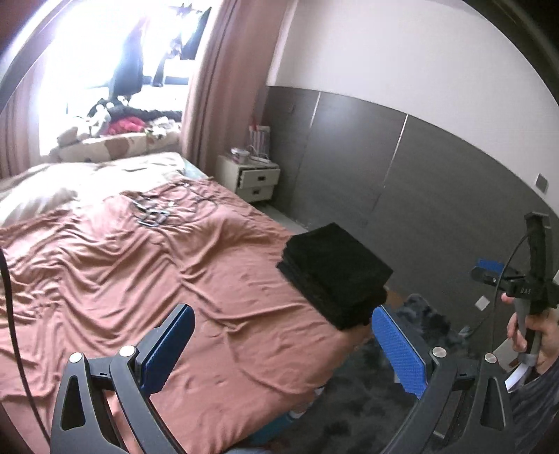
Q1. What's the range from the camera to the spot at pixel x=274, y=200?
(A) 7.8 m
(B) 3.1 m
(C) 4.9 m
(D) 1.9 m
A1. (D) 1.9 m

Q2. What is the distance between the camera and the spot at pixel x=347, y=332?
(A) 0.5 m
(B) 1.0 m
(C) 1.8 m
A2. (A) 0.5 m

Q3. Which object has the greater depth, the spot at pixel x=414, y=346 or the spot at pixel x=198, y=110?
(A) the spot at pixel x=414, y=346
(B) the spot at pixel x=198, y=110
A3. (B) the spot at pixel x=198, y=110

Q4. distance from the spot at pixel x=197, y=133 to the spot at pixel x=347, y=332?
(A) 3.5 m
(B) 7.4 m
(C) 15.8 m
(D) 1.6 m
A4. (D) 1.6 m

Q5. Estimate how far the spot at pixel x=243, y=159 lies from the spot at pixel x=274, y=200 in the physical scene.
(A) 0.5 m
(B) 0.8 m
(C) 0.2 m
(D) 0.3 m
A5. (A) 0.5 m

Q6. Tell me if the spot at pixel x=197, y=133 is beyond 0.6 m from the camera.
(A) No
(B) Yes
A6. (B) Yes

